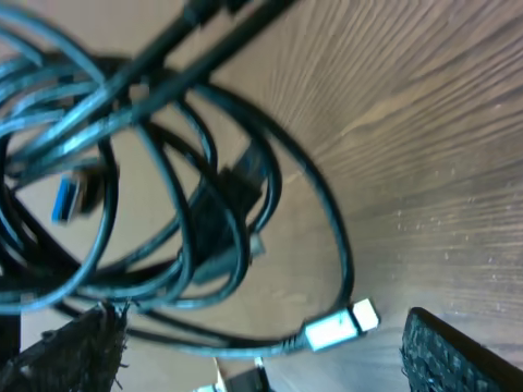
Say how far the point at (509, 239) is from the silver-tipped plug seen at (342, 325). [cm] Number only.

13.3

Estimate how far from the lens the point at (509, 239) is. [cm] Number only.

19.2

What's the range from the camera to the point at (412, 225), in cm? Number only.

26.2

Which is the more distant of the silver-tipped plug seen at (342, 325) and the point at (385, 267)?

point at (385, 267)

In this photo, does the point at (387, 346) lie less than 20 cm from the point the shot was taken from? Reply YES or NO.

NO

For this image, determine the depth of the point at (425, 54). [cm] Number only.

21.5

